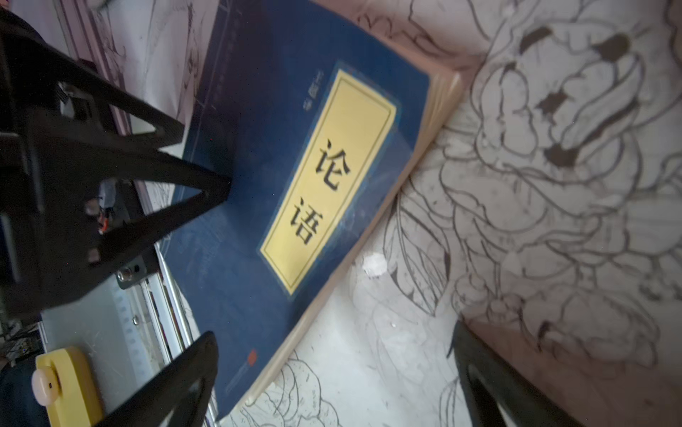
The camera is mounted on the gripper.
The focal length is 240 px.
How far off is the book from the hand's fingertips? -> approx 8.9 centimetres
